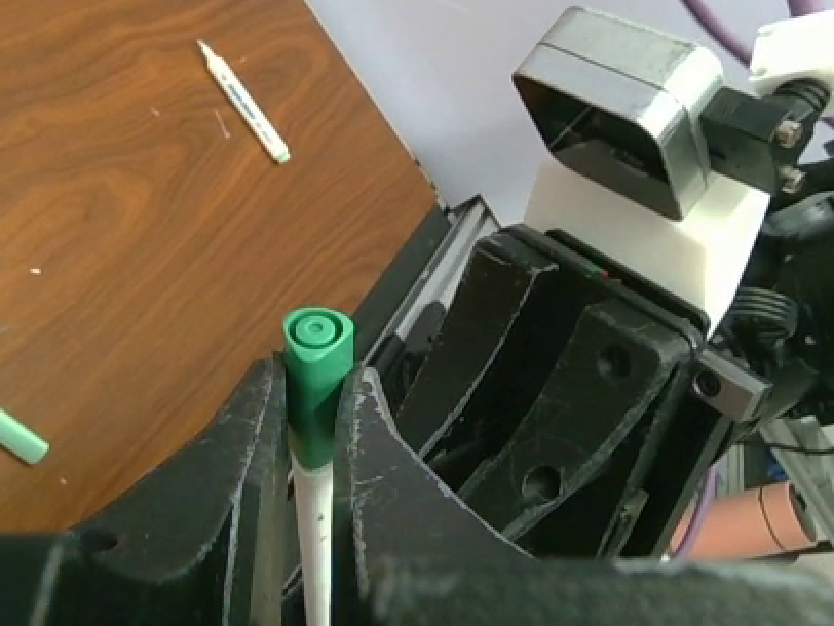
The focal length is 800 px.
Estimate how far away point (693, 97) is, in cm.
16.5
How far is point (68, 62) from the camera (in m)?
0.506
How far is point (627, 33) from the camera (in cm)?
17.6
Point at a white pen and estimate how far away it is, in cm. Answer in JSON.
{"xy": [218, 68], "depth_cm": 61.6}
